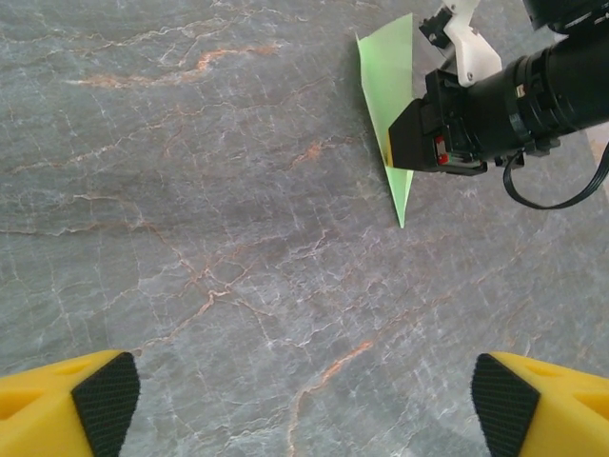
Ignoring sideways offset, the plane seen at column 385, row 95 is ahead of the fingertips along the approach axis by 31.3 centimetres.
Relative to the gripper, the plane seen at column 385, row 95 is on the right.
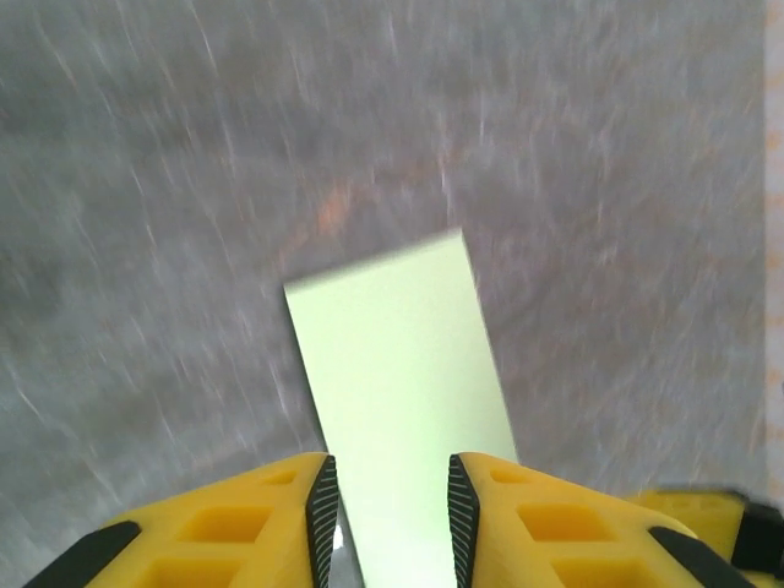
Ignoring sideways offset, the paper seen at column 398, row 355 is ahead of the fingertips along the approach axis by 10.1 centimetres.
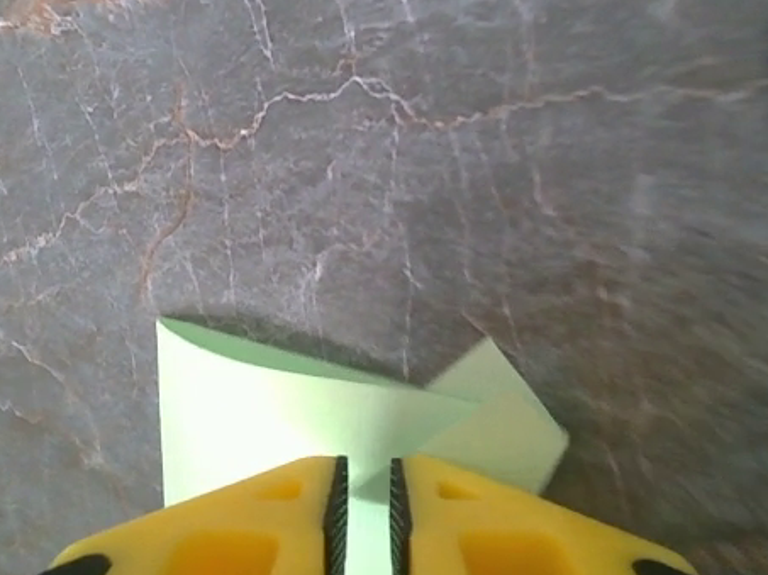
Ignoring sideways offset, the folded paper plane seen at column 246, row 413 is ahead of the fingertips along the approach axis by 2.2 centimetres.
